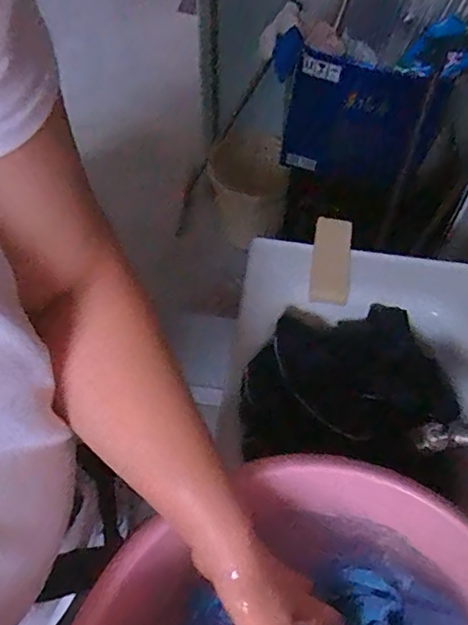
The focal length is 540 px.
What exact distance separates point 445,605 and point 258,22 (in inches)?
46.68

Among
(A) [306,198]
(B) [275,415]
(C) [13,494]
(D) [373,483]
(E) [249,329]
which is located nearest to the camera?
(C) [13,494]

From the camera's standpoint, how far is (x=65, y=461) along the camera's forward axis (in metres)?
0.371

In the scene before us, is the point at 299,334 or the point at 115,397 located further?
the point at 299,334

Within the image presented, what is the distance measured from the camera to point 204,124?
4.722ft

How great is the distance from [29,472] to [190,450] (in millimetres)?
99

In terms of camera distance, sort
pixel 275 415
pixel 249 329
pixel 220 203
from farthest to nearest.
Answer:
pixel 220 203
pixel 249 329
pixel 275 415

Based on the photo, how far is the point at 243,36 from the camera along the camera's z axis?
1271 millimetres

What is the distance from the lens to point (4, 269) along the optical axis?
26.2 cm

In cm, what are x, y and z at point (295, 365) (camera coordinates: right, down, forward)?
(7.3, 6.2, 61.5)

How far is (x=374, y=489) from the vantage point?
0.434 m

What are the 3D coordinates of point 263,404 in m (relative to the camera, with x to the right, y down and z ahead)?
(0.033, 0.099, 0.566)

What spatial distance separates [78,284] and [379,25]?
0.878 metres

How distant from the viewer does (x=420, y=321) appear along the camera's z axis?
673mm

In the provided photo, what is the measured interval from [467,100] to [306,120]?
32.4cm

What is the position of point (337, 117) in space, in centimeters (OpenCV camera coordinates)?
(21.2, -38.9, 108.8)

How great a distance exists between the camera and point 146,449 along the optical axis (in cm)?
34.7

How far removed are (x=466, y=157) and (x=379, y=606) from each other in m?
0.867

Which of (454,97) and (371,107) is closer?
(454,97)

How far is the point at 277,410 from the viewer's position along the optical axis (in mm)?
565

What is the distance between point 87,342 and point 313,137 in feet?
3.109

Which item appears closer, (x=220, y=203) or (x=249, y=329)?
(x=249, y=329)

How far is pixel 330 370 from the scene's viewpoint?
2.004ft
